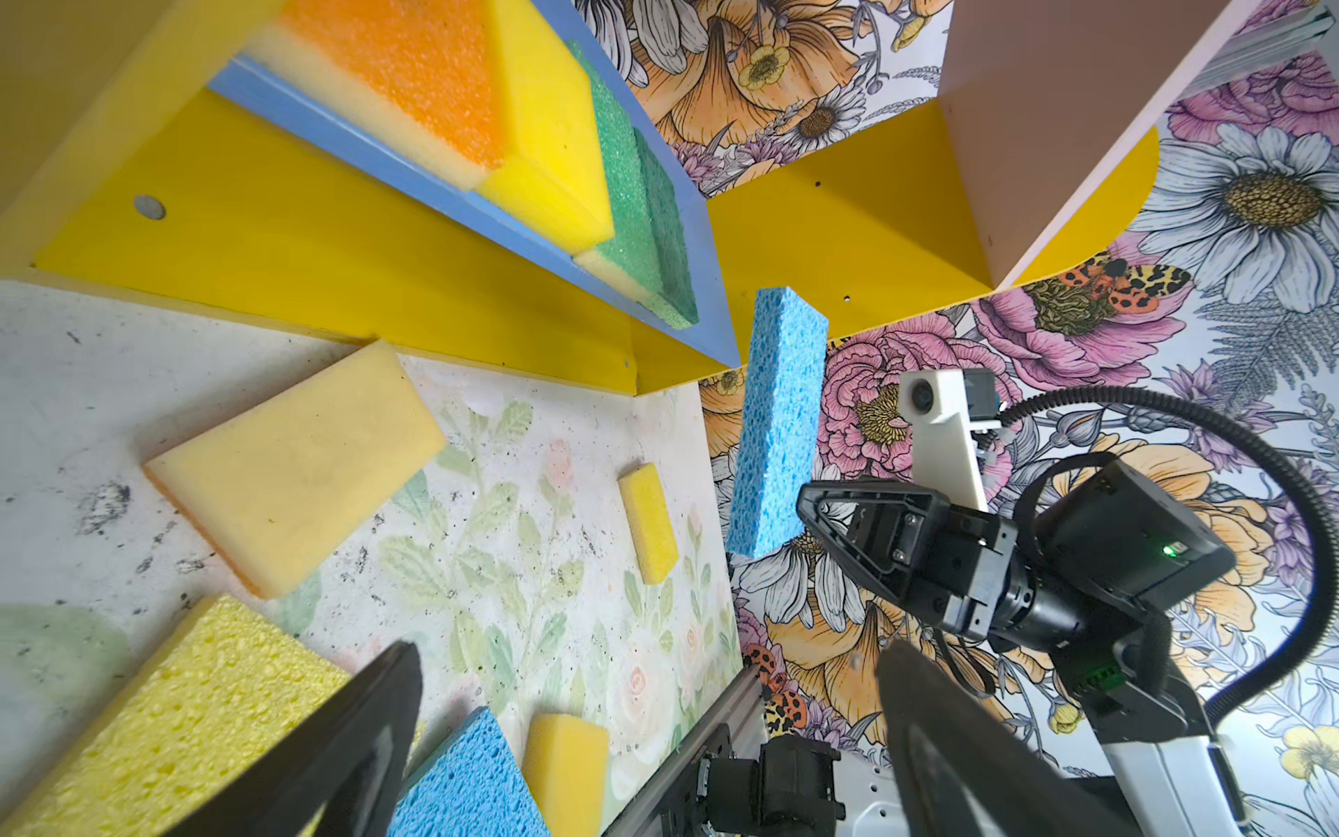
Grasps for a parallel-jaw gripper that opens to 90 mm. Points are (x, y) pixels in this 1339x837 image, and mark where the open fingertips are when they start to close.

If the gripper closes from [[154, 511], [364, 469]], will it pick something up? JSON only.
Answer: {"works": false, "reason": "finger_hits_object"}

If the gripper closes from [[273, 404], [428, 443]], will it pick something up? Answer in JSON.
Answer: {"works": false, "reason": "finger_hits_object"}

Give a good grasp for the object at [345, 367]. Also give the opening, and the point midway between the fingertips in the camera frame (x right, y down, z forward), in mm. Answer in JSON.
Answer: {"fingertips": [[262, 372], [373, 526]], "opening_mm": 90, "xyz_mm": [-170, 25, 242]}

